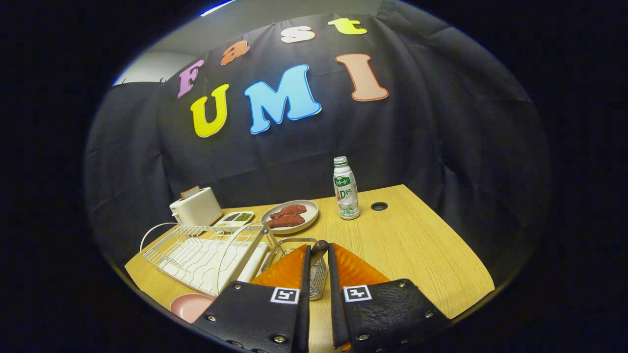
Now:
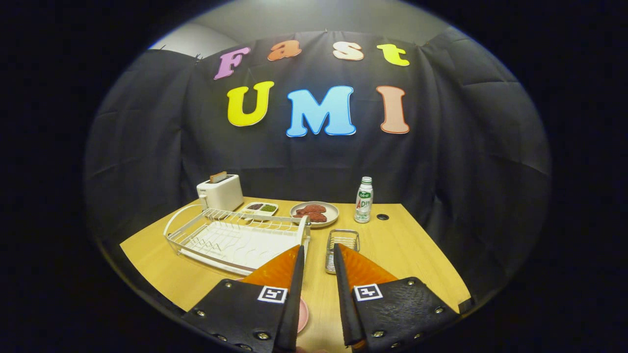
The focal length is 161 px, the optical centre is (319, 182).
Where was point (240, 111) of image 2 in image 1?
[204, 121]
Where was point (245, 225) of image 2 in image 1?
[215, 239]
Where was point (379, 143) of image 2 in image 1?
[355, 116]
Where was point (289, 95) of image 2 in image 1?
[246, 92]
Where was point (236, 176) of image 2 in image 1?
[208, 189]
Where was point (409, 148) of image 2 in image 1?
[395, 114]
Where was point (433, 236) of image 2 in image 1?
[451, 219]
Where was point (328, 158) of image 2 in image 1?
[300, 147]
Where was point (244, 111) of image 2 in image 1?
[207, 120]
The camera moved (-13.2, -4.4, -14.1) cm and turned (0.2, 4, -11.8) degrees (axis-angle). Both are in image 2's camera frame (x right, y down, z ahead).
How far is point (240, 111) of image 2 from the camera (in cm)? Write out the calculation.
In image 1: (204, 121)
Lens distortion: too large to triangulate
Depth by eye ~ 75.3 cm
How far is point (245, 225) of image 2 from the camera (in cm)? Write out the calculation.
In image 1: (215, 239)
Lens distortion: too large to triangulate
Depth by eye ~ 54.2 cm
